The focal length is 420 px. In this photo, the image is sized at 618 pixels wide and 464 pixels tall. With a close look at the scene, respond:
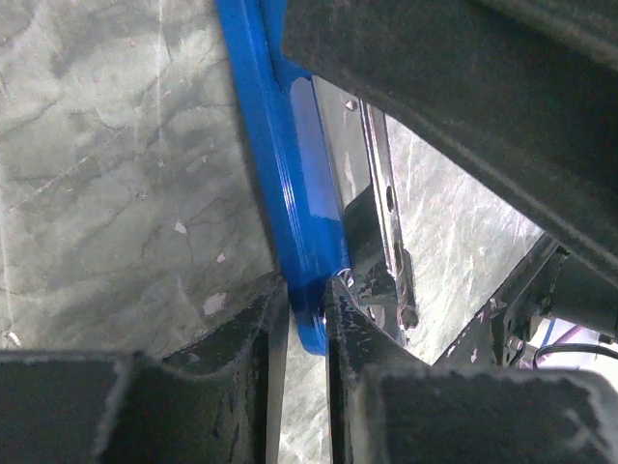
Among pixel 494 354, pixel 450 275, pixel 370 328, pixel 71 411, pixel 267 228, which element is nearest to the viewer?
pixel 71 411

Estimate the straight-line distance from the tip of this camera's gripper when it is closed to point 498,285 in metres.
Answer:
0.214

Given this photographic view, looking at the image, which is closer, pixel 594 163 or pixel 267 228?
pixel 594 163

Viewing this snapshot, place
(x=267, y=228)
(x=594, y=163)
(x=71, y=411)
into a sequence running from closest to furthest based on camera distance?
(x=71, y=411) → (x=594, y=163) → (x=267, y=228)

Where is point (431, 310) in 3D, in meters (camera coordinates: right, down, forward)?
(0.072, 0.046, 0.241)

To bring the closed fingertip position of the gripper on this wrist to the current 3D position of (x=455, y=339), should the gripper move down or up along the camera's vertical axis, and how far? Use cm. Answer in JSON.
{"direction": "down", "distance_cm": 5.4}

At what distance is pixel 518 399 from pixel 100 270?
0.346ft

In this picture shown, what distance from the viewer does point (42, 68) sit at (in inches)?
3.62

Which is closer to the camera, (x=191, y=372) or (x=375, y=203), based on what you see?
(x=191, y=372)

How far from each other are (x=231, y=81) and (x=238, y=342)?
0.076 m

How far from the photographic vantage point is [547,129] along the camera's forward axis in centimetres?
6.3

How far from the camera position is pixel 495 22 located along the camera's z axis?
61mm

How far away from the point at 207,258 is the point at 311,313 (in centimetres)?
3.9

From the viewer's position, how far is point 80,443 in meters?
0.031

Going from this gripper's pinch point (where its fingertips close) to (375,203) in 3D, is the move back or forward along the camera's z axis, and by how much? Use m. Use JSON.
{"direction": "back", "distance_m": 0.021}

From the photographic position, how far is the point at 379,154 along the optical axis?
0.121 m

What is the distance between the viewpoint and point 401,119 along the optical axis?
0.077 m

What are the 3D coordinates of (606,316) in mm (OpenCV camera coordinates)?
(234, 66, 315)

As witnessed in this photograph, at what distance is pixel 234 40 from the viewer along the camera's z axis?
4.46 inches

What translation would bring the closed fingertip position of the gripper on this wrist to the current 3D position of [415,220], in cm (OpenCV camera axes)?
(5.4, -2.4, 5.8)

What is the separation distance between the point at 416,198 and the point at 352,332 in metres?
0.126

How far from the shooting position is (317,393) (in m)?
0.185

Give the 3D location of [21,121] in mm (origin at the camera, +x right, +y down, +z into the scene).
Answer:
(-62, -24, 92)

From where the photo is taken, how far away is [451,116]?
70 millimetres

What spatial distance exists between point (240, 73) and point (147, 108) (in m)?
0.027

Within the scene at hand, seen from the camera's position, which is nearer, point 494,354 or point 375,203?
point 375,203
